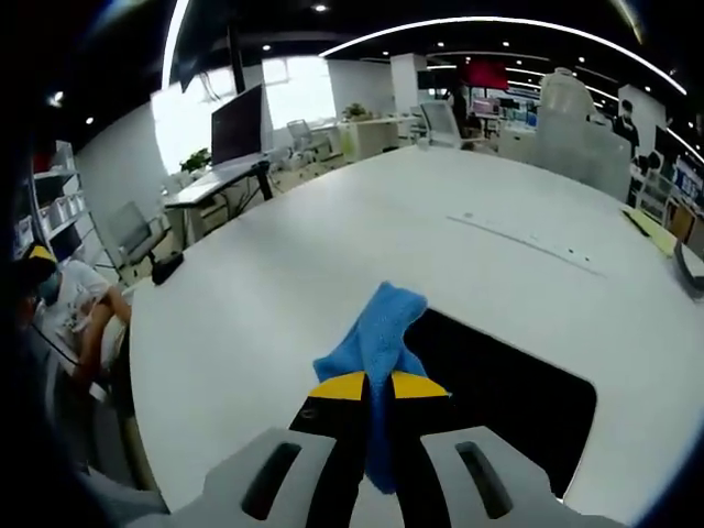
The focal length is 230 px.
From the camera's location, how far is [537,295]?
0.734ft

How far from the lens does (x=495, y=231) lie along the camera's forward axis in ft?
1.099

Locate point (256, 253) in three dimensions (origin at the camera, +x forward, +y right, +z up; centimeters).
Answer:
(37.2, -19.3, 3.0)

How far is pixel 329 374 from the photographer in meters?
0.124

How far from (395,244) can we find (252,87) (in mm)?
641

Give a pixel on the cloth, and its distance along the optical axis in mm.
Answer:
(374, 336), 121 mm

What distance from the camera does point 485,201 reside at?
0.423 meters

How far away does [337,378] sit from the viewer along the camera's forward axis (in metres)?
0.098

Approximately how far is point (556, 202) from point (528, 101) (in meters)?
5.931

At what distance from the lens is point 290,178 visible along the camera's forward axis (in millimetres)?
3464

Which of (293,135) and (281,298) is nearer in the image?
(281,298)

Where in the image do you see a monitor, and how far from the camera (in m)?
[237,127], 0.545 m

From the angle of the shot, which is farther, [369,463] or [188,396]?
[188,396]

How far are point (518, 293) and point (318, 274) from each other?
25.6cm

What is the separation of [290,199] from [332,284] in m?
0.372

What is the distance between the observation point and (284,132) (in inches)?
153.53

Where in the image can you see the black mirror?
(501, 396)

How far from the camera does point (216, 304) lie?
0.284 metres

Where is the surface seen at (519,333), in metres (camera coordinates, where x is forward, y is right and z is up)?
(0.193, 0.154, -0.064)

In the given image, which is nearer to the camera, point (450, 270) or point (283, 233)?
point (450, 270)
